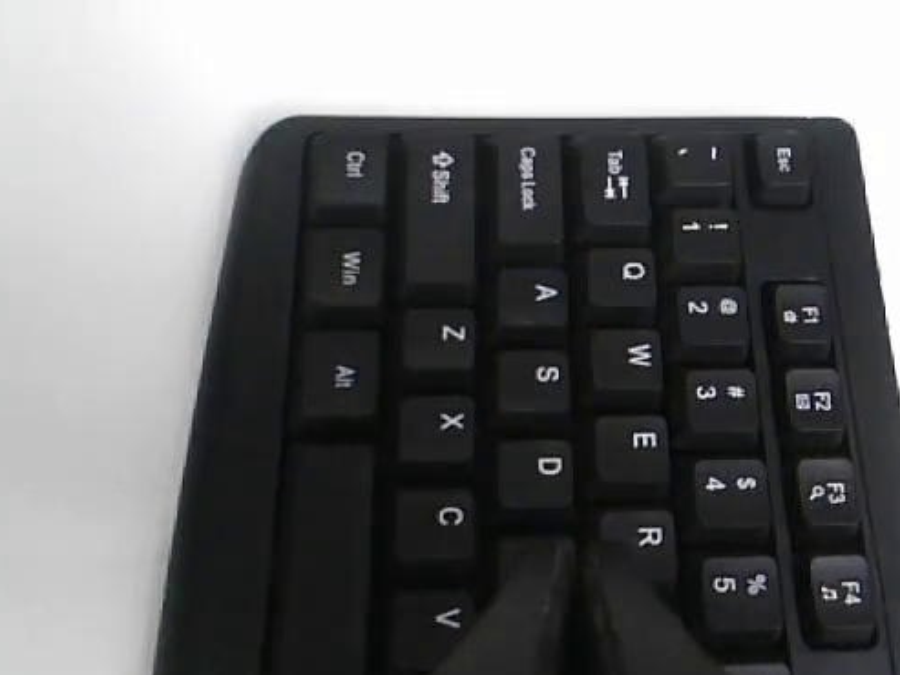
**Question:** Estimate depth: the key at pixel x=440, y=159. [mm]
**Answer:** 197 millimetres from the camera.

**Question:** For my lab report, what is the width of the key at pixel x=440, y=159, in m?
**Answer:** Around 0.014 metres across.

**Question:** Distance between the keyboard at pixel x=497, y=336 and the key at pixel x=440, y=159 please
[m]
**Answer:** It's about 0.043 metres.

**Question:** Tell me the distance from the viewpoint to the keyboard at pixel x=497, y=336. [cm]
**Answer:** Somewhere near 18.5 centimetres.

